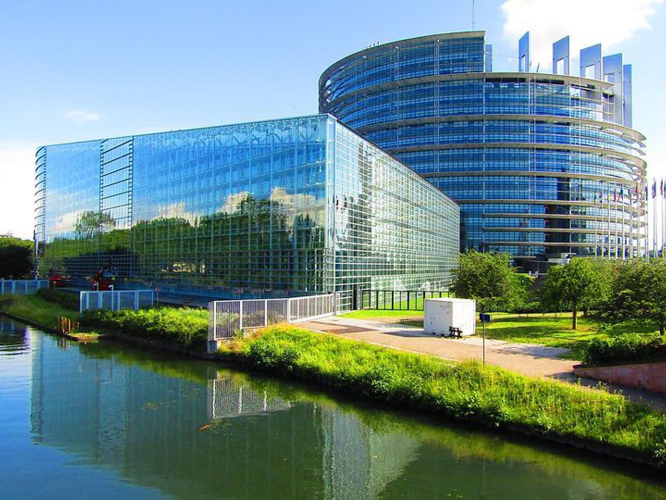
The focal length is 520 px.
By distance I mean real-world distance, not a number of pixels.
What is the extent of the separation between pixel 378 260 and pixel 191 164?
2080cm

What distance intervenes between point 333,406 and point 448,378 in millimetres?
4793

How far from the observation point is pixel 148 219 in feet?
196

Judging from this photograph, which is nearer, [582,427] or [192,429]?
[582,427]

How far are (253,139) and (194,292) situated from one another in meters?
16.2

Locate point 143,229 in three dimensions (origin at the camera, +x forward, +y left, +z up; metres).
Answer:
(60.60, 21.18, 2.32)

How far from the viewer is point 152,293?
44.2 meters

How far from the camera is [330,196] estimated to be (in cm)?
3929

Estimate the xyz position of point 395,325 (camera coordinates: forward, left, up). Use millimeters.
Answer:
(34782, -4175, -5017)

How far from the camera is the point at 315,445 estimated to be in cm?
1738

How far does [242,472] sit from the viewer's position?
1551cm

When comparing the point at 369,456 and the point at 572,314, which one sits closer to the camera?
the point at 369,456

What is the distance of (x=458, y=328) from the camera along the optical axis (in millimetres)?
29672

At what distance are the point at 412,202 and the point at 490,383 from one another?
133 feet

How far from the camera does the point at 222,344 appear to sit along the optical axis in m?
29.6

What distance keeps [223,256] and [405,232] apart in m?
19.2

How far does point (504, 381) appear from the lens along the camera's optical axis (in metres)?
18.6

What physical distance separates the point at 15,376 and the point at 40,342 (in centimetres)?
1203

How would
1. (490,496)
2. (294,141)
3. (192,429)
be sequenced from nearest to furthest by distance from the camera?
(490,496), (192,429), (294,141)

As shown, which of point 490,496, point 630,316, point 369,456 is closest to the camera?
point 490,496

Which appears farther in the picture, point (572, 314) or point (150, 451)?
point (572, 314)

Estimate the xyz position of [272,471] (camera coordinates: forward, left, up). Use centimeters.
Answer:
(1550, 176, -647)

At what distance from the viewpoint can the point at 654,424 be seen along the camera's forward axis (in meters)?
14.5
